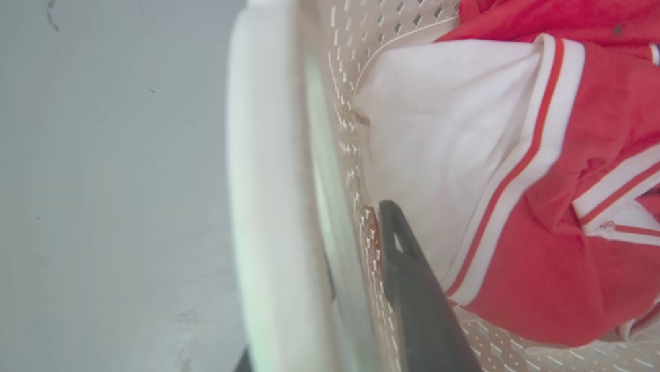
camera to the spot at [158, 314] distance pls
~9.6 inches

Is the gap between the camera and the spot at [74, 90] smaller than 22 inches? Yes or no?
yes

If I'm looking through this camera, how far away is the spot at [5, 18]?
~10.4 inches

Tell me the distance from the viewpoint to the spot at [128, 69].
~9.9 inches

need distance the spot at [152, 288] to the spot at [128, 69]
~6.2 inches

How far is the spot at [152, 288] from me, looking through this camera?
~9.5 inches

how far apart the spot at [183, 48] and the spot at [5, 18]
~5.8 inches

